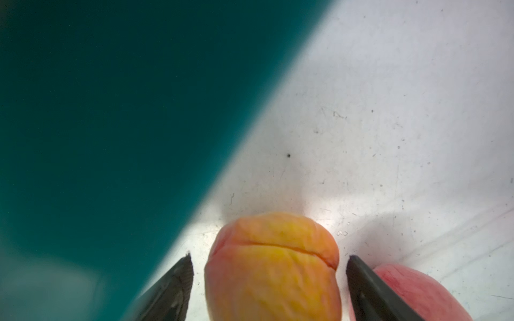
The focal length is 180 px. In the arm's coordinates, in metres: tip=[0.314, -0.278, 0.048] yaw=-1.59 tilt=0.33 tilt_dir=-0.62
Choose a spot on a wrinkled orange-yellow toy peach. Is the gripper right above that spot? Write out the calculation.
Wrinkled orange-yellow toy peach: pixel (273, 280)
Spot straight below the gripper: (265, 263)
Gap right in the picture ≈ 0.000 m
Gap up in the picture ≈ 0.010 m (measured parallel to the ground, though from here the point appears below the landing spot)
Picture right, in the arm's axes = (cos(yaw), sin(yaw)) = (cos(-1.59), sin(-1.59)) = (-0.019, -1.000)
Picture up, in the arm's axes = (-sin(yaw), cos(yaw)) = (1.000, -0.019)
Move = gap right * picture right + gap up * picture up = 0.000 * (-0.019, -1.000) + 0.010 * (1.000, -0.019) = (0.010, 0.000) m
New position = tip + move = (0.314, -0.278) + (0.010, 0.000) = (0.324, -0.278) m
Length of the move = sqrt(0.010^2 + 0.000^2) = 0.010 m
Lined up (within 0.02 m)? 0.010 < 0.02, so yes
